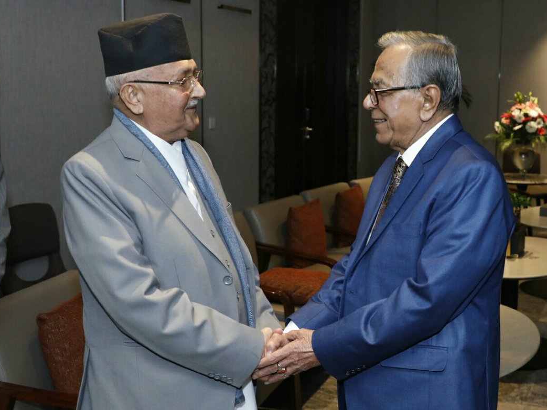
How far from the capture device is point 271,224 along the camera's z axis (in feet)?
15.5

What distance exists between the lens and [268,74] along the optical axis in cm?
631

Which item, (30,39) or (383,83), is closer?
(383,83)

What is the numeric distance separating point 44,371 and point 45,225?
1.52 m

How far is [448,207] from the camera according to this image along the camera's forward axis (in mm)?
1664

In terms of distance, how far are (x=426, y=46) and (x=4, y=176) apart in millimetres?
1611

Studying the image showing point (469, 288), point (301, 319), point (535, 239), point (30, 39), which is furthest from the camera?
point (535, 239)

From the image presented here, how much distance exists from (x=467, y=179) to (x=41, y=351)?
1.71 meters

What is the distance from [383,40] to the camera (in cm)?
192

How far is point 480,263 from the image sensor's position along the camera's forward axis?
5.39 feet

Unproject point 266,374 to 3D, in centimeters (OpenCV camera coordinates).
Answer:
(-2, 51, 194)

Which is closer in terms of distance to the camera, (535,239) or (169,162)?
(169,162)

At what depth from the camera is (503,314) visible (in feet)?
11.0

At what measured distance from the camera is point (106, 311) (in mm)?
1689

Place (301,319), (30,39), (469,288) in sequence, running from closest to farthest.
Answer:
(469,288) → (301,319) → (30,39)

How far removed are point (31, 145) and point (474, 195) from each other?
3.03 metres

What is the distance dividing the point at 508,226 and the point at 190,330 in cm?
89

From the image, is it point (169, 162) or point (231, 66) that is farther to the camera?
point (231, 66)

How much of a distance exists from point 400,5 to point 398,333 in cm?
883

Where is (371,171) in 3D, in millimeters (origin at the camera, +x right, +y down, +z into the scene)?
(1439, -496, 9427)

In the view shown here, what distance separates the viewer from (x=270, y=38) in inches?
248

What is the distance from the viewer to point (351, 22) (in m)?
8.37

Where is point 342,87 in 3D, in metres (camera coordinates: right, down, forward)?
(0.89, -1.52, 8.29)
